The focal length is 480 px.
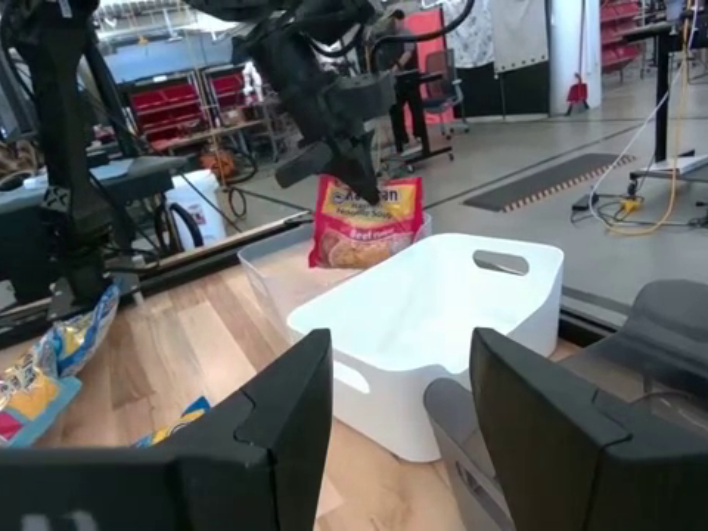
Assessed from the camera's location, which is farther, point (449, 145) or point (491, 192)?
point (449, 145)

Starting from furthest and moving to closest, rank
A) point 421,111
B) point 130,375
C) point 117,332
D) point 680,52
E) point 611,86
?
point 611,86
point 421,111
point 680,52
point 117,332
point 130,375

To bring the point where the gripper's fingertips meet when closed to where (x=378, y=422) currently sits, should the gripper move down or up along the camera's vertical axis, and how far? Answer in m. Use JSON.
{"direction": "down", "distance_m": 0.084}

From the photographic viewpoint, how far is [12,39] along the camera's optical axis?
521mm

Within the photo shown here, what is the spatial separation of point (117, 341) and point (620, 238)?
7.632ft

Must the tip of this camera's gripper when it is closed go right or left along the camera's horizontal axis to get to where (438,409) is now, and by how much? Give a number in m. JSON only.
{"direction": "right", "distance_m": 0.033}

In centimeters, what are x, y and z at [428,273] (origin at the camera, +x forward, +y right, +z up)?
(46.5, 7.2, -0.8)

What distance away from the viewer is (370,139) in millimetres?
517

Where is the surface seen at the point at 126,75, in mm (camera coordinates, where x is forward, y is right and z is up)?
(4124, -1961, 1630)

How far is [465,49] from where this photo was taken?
434.0cm

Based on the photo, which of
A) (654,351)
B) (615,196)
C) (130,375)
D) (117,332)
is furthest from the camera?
(615,196)

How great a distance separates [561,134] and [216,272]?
4.07m

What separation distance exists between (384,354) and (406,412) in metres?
0.13

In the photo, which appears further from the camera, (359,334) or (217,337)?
(217,337)

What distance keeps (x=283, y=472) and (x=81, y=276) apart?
66.5 cm

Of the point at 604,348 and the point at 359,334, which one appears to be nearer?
the point at 604,348

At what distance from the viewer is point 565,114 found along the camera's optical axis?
176.44 inches

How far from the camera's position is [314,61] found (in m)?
0.47

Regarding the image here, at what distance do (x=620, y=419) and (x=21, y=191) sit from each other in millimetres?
1219

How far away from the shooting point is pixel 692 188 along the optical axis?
265.8cm

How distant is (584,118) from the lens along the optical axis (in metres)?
4.31

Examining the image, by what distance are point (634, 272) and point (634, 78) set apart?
3898 millimetres

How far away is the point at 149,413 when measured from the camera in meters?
0.41

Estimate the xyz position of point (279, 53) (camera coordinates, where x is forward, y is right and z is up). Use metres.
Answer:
(0.461, -0.071, 0.203)

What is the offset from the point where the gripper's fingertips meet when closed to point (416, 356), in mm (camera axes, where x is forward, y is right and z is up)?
(298, 42, -57)

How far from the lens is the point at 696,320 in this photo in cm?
28.9

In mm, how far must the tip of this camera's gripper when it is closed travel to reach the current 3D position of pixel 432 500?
209
